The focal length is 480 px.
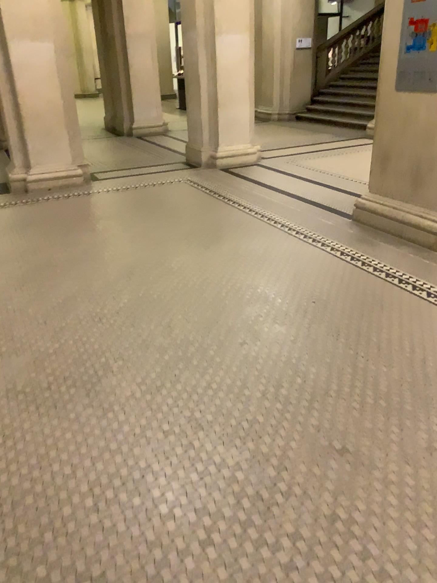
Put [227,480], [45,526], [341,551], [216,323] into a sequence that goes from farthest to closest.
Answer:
[216,323]
[227,480]
[45,526]
[341,551]

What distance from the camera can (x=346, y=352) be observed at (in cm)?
264

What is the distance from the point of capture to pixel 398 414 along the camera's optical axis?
217 centimetres

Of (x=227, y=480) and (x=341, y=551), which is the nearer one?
(x=341, y=551)

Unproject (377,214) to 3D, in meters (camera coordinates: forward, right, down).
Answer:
(4.44, 1.47, -0.65)

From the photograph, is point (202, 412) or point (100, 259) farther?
point (100, 259)

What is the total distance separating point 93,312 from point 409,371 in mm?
1931

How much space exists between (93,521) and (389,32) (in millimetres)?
3990

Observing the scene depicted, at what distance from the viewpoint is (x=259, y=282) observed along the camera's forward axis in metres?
3.50

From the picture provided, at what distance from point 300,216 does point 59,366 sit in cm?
304

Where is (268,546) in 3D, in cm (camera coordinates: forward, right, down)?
(160, 17, 86)

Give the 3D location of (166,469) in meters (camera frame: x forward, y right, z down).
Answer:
(1.92, -0.20, 0.73)

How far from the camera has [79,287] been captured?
3518 millimetres

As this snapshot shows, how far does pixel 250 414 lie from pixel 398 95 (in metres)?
3.01

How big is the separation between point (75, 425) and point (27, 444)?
21 centimetres

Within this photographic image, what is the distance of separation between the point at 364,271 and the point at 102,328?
6.49 feet

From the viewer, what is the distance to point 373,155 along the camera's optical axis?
4.29 metres

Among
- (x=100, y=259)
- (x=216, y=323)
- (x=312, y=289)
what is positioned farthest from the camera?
(x=100, y=259)

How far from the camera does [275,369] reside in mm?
2521

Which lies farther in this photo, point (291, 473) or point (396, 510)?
point (291, 473)

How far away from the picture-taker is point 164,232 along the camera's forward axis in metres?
4.59

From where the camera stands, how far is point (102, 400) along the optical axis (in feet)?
7.62

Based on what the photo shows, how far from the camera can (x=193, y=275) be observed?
364cm
